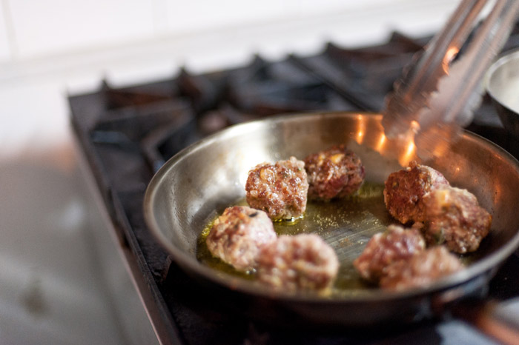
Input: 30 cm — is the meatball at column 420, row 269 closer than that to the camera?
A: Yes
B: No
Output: B: No
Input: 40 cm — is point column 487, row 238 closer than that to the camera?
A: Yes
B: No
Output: B: No
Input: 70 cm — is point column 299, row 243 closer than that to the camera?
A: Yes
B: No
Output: A: Yes
